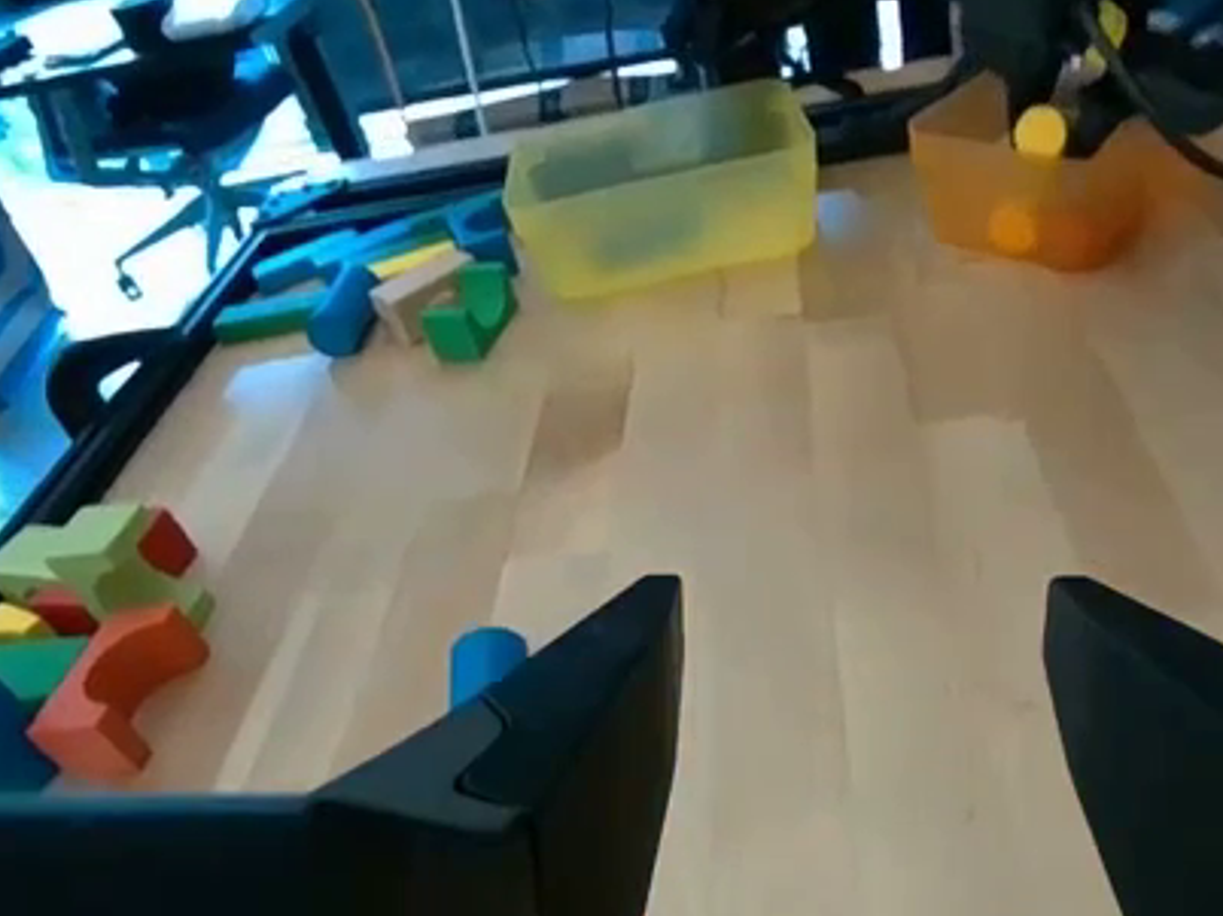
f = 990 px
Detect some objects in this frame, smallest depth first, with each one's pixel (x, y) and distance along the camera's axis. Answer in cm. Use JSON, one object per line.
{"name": "red wooden block", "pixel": [86, 725], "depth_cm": 35.4}
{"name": "green wooden block", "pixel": [108, 591], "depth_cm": 40.0}
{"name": "red wooden block", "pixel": [56, 607], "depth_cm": 41.2}
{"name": "red wooden block", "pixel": [165, 546], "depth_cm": 44.3}
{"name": "natural wood block", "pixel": [400, 299], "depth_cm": 57.8}
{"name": "blue wooden block", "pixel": [342, 321], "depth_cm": 58.9}
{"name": "green wooden block", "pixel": [287, 311], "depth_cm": 62.3}
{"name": "blue wooden block", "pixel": [479, 226], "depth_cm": 65.9}
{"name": "blue wooden block", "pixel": [314, 260], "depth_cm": 67.5}
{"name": "blue wooden block", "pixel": [390, 238], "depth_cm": 68.0}

